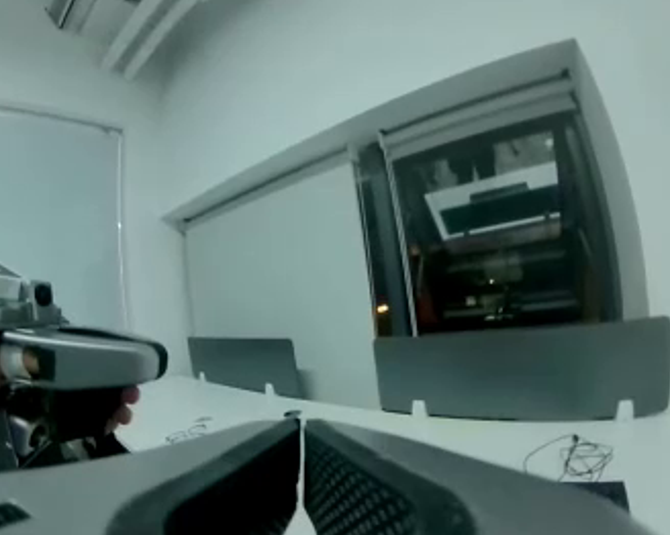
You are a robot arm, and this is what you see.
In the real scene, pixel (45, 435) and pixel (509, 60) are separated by 121.9 cm, point to point.
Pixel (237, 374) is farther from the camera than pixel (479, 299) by 21.5 cm.
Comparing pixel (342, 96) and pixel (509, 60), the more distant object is pixel (342, 96).
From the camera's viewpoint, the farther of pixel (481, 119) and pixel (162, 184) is pixel (162, 184).
